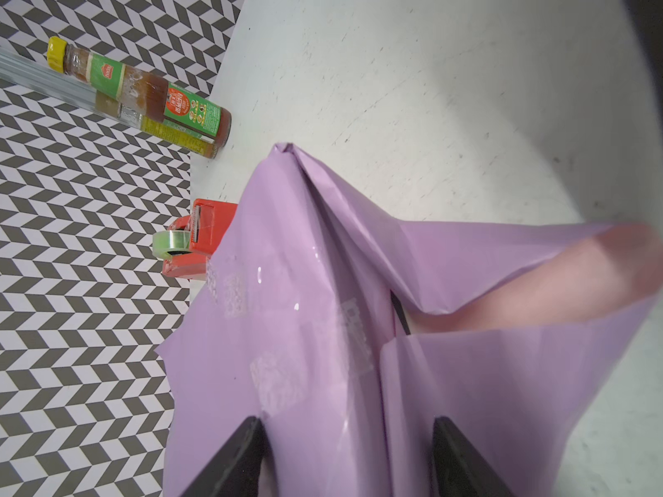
Can you see whether the paper @ <303, 301> or pixel <16, 35> is farther from the camera?
A. the paper @ <303, 301>
B. pixel <16, 35>
B
Estimate how far from the lens pixel <29, 283> is.
A. 42.0 centimetres
B. 72.0 centimetres
C. 24.6 centimetres
A
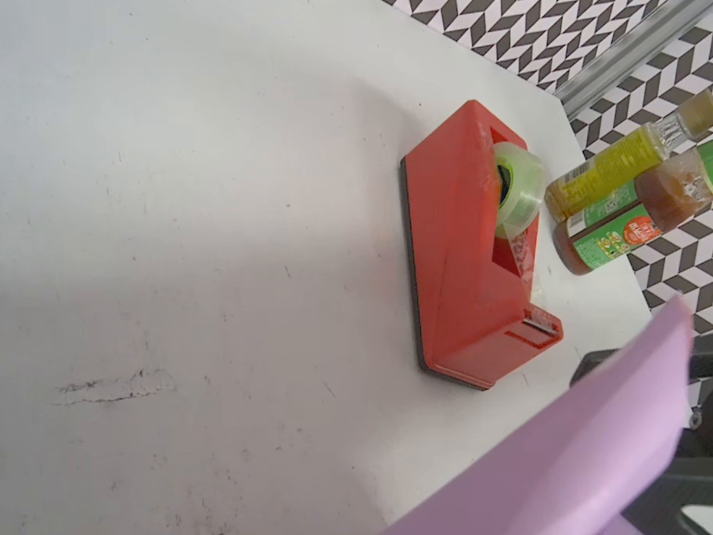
Can you see whether pixel <89, 489> or the red tape dispenser @ <469, 263> is farther from the camera?
A. pixel <89, 489>
B. the red tape dispenser @ <469, 263>
B
Estimate how far from the lens pixel <597, 217> is.
A. 82.9 centimetres
B. 49.1 centimetres
B
